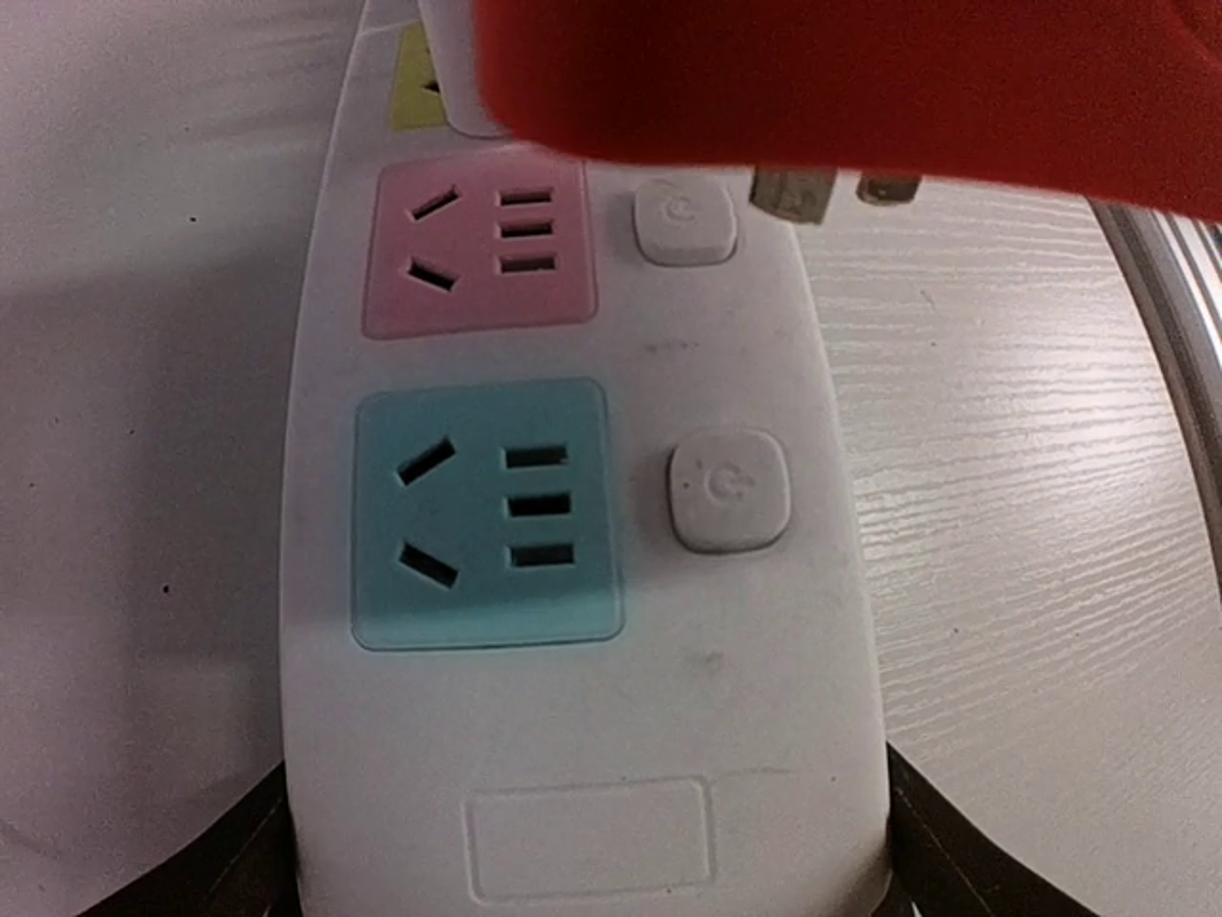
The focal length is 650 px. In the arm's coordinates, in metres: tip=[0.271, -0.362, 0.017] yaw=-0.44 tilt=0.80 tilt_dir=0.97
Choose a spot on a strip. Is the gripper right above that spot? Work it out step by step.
Strip: at (583, 765)
Where the gripper would land: (590, 784)
Gap right in the image ≈ -0.005 m
Gap up in the image ≈ 0.008 m
Image right, in the arm's axes = (cos(yaw), sin(yaw)) = (cos(-0.44), sin(-0.44)) = (0.905, -0.426)
Image up, in the arm's axes = (-sin(yaw), cos(yaw)) = (0.426, 0.905)
Move = gap right * image right + gap up * image up = -0.005 * (0.905, -0.426) + 0.008 * (0.426, 0.905) = (-0.001, 0.009) m
Goal = tip + move = (0.271, -0.362) + (-0.001, 0.009) = (0.270, -0.353) m
Length of the move = sqrt((-0.001)^2 + 0.009^2) = 0.009 m
Lined up (within 0.02 m)? 0.009 < 0.02, so yes
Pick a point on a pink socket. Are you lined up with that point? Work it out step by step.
Pink socket: at (478, 249)
Where the gripper would land: (590, 784)
Gap right in the image ≈ -0.020 m
Gap up in the image ≈ 0.075 m
Image right, in the arm's axes = (cos(yaw), sin(yaw)) = (cos(-0.44), sin(-0.44)) = (0.905, -0.426)
Image up, in the arm's axes = (-sin(yaw), cos(yaw)) = (0.426, 0.905)
Move = gap right * image right + gap up * image up = -0.020 * (0.905, -0.426) + 0.075 * (0.426, 0.905) = (0.014, 0.076) m
Goal = tip + move = (0.271, -0.362) + (0.014, 0.076) = (0.285, -0.286) m
Length of the move = sqrt(0.014^2 + 0.076^2) = 0.077 m
Lined up (within 0.02 m)? 0.077 >= 0.02, so no
